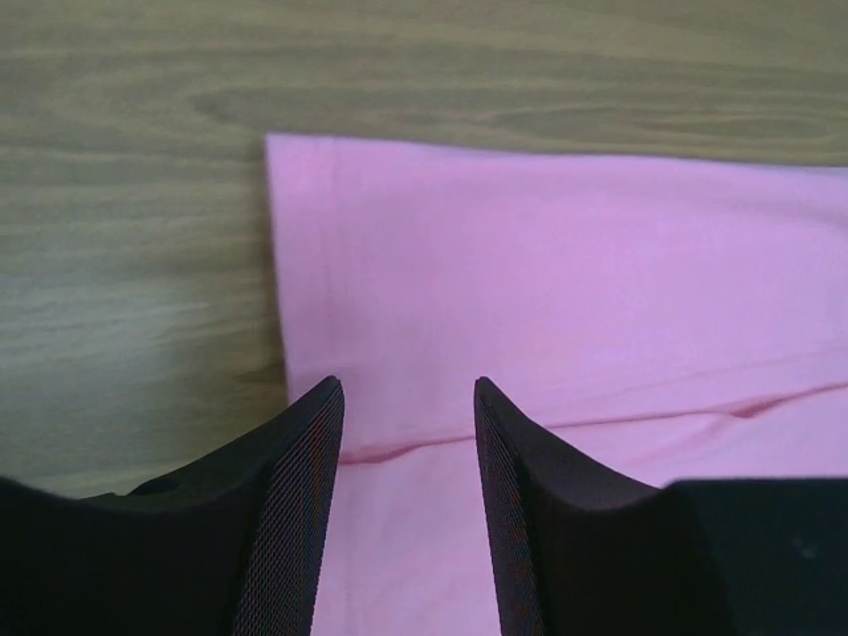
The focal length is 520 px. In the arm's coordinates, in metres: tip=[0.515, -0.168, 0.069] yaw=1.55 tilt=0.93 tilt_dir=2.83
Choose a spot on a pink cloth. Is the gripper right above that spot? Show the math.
Pink cloth: at (655, 304)
Going straight down, the gripper lands at: (366, 367)
Gap right in the image ≈ 0.137 m
Gap up in the image ≈ 0.024 m
Image right, in the arm's axes = (cos(yaw), sin(yaw)) = (cos(1.55), sin(1.55)) = (0.021, 1.000)
Image up, in the arm's axes = (-sin(yaw), cos(yaw)) = (-1.000, 0.021)
Move = gap right · image right + gap up · image up = 0.137 · (0.021, 1.000) + 0.024 · (-1.000, 0.021) = (-0.021, 0.138) m
Target = tip + move = (0.515, -0.168) + (-0.021, 0.138) = (0.494, -0.030) m
Length of the move = √((-0.021)² + 0.138²) = 0.140 m
Lined up (within 0.02 m)? 0.140 ≥ 0.02, so no
